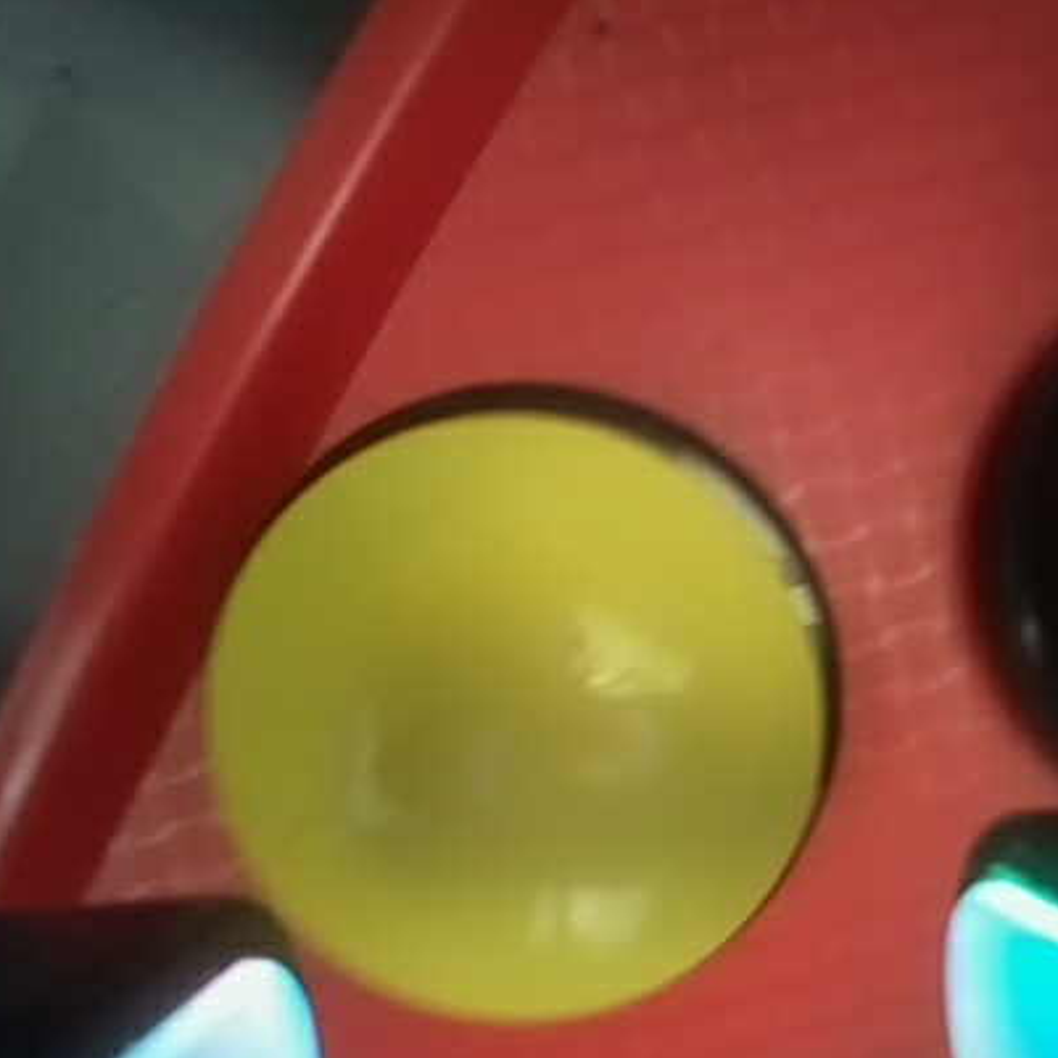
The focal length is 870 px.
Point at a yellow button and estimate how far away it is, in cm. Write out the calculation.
Location: (521, 711)
Endpoints: (390, 440), (640, 996)
Apparent span = √((640 − 390)² + (996 − 440)²) = 610 px
Actual span ≈ 7.1 cm
Depth = focal length × actual span / apparent span = 870 × 7.1 / 610 = 10.1 cm
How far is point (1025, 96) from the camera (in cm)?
12.9
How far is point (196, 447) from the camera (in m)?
0.11
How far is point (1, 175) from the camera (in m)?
0.13
